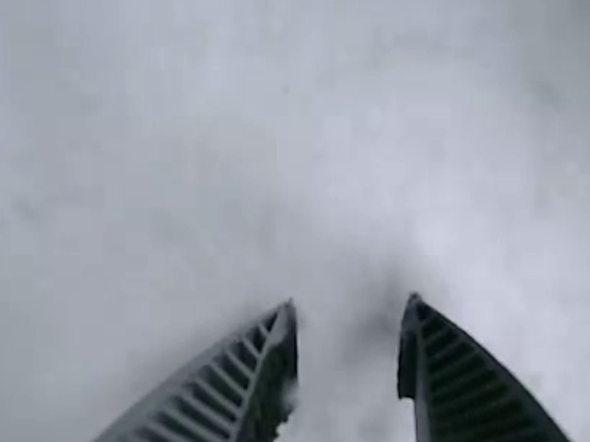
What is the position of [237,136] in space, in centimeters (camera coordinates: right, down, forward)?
(-1.2, -1.8, 14.2)

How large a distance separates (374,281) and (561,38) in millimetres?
62

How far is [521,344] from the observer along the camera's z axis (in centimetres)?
13.5

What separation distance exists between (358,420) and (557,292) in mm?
51

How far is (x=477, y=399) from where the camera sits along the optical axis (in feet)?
0.354

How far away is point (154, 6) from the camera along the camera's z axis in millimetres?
142

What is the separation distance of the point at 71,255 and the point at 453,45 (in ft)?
0.316

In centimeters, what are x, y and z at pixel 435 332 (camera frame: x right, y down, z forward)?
(2.8, 2.2, 13.1)

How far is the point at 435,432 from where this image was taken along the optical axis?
0.338 ft

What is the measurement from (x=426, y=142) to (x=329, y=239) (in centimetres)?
2.9

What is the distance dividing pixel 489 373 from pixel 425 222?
36 mm

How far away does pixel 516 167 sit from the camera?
0.131 m

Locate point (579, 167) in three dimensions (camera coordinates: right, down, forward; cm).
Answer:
(5.7, -1.1, 12.8)

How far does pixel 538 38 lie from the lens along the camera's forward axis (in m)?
0.127

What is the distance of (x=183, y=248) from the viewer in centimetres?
14.8

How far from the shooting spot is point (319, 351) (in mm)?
144

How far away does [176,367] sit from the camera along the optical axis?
5.93 inches

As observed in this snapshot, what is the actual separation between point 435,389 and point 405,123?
0.177ft
